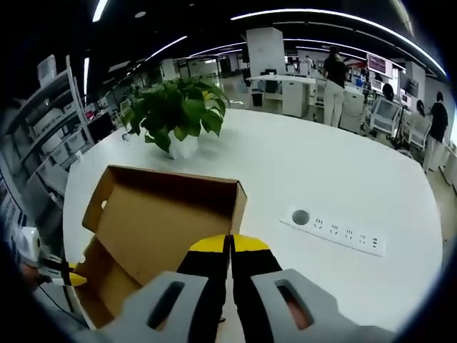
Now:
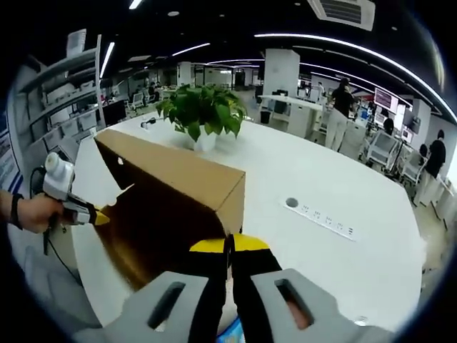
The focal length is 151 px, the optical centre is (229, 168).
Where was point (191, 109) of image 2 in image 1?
[152, 114]
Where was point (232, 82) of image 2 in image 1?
[218, 70]
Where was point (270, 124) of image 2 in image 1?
[263, 106]
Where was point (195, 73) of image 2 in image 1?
[179, 68]
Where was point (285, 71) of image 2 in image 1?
[270, 49]
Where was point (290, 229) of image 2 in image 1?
[300, 258]
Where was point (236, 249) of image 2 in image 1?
on the gripper
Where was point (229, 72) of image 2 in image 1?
[214, 61]
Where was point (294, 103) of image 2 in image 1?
[285, 80]
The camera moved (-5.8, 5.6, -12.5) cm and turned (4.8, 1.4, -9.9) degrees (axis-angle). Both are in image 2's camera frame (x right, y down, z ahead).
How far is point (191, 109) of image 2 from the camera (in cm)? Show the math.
Same point in image 1: (152, 114)
Lens distortion: too large to triangulate
Depth ≈ 51.4 cm
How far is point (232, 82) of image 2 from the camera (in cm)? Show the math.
Same point in image 1: (218, 70)
Lens distortion: too large to triangulate
Depth ≈ 543.8 cm
